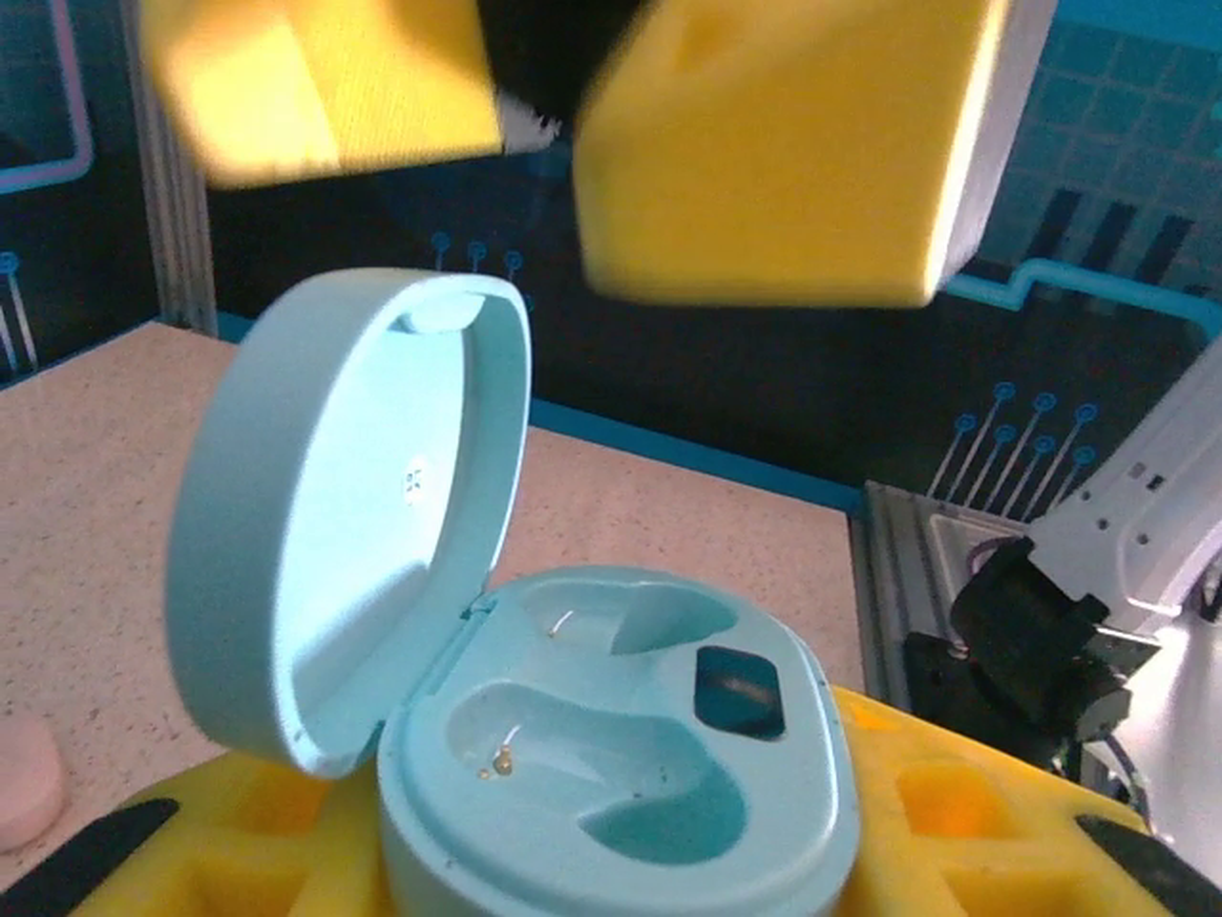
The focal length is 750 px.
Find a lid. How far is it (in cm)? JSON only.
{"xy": [350, 482], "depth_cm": 6.7}
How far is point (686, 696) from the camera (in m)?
0.064
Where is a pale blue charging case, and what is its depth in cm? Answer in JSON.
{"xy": [604, 740], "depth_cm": 6.0}
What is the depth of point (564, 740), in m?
0.060
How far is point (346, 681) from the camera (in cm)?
6.7
